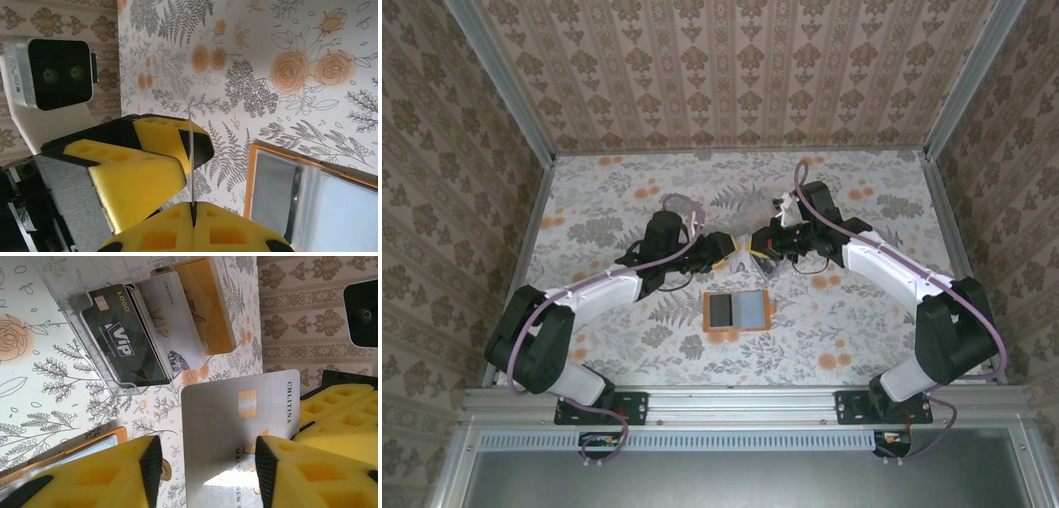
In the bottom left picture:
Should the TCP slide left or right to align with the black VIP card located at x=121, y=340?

Left!

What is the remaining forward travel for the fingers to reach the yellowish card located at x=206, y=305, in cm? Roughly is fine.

14 centimeters or so.

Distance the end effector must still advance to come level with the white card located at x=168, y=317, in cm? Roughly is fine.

13 centimeters forward.

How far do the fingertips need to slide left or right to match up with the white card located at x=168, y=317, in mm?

For the white card located at x=168, y=317: 32 millimeters to the left.

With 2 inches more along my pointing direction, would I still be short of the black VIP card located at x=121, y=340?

Yes

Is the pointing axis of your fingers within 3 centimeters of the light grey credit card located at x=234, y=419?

Yes

